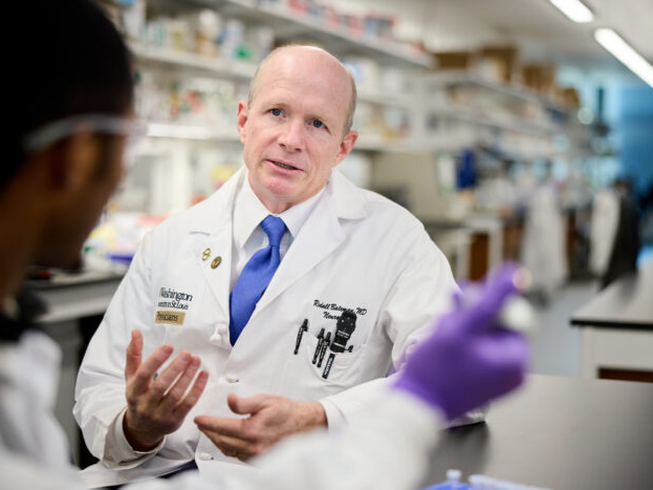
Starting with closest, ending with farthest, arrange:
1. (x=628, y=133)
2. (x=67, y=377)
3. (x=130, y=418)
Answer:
1. (x=130, y=418)
2. (x=67, y=377)
3. (x=628, y=133)

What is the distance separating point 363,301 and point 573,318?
4.09ft

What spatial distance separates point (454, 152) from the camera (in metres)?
7.75

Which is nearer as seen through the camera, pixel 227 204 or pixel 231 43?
pixel 227 204

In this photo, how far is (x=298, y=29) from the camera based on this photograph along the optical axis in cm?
505

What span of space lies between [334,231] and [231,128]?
2.75 meters

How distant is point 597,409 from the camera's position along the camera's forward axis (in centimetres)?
146

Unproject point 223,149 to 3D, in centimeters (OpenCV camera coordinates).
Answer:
(-68, -63, 479)

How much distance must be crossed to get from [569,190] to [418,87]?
4.97 metres

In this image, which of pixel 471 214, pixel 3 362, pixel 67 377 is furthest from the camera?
pixel 471 214

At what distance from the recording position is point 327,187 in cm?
184

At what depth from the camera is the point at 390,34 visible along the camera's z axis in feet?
20.6

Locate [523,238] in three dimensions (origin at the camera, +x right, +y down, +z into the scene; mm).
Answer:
(2330, -74, 8592)

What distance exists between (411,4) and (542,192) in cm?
282

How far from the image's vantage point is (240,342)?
1582mm

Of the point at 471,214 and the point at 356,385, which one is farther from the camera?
the point at 471,214

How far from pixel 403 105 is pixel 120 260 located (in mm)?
4062

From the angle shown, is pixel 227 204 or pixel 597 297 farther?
pixel 597 297

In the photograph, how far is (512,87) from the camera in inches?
348

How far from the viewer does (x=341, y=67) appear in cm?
175

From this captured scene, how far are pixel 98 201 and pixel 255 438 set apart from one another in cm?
60

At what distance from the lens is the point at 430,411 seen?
2.46 feet

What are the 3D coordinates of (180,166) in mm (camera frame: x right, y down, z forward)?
(-882, -476, 4399)
